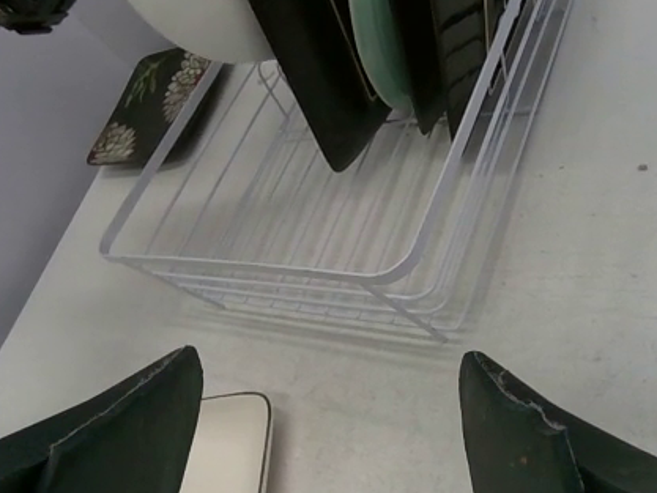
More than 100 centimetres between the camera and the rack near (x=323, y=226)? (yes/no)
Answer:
no
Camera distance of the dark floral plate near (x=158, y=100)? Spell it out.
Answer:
eighty-six centimetres
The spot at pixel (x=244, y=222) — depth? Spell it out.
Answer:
sixty-two centimetres
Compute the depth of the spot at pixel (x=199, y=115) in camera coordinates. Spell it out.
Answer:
seventy-eight centimetres
